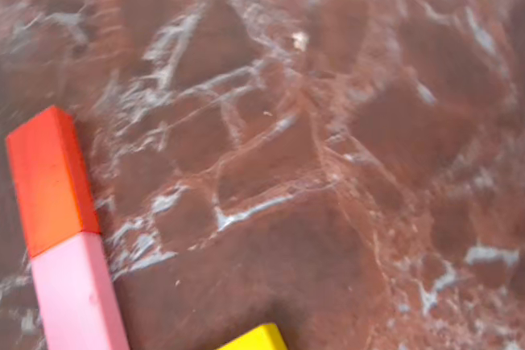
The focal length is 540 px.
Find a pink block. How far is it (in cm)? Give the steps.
Pixel: (79, 308)
Endpoints: (44, 331), (118, 312)
Apparent size = sqrt((118 - 44)**2 + (331 - 312)**2) = 76 px
Real size ~ 3.2 cm
Depth = focal length * real size / apparent size = 540 * 3.2 / 76 = 22.7 cm
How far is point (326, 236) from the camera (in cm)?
19.8
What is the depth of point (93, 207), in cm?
24.3
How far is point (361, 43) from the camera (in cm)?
20.9
